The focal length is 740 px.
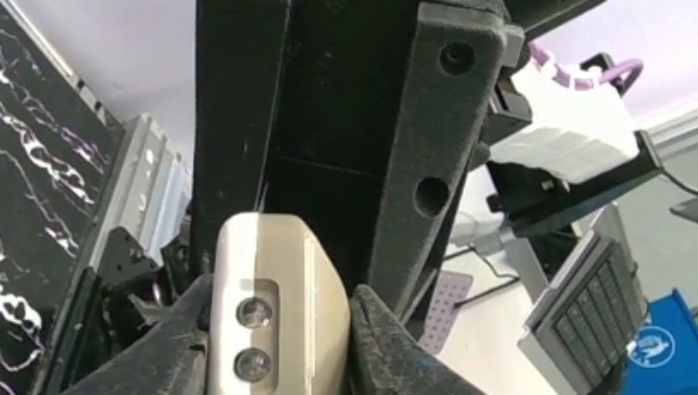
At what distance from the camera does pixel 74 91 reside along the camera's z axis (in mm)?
720

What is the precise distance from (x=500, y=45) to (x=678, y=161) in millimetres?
794

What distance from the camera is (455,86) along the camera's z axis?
0.175 m

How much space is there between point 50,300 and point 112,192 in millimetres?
175

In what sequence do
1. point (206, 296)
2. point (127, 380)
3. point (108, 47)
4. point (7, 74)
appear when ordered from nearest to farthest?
point (127, 380), point (206, 296), point (7, 74), point (108, 47)

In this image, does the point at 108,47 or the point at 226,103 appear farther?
the point at 108,47

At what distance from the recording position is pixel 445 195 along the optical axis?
181mm

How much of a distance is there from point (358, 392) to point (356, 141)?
9.4 cm

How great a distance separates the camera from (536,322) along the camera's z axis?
2.732ft

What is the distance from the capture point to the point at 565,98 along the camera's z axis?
430mm

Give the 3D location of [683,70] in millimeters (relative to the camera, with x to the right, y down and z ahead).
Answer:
(369, -140, 843)

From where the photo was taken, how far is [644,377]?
262.5cm

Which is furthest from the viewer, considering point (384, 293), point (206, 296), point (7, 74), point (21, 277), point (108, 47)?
point (108, 47)

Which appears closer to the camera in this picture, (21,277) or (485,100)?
(485,100)

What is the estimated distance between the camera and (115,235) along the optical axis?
67.4 cm

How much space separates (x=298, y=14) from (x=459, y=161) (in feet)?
0.174

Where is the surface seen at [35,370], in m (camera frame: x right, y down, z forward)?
(-0.225, 0.124, 0.514)

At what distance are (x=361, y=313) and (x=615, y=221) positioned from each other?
811 mm

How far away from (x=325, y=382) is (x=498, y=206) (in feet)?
1.534

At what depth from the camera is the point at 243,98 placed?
177 mm

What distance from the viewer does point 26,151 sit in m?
0.608

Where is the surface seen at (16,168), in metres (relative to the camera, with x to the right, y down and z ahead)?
(-0.272, -0.024, 0.587)
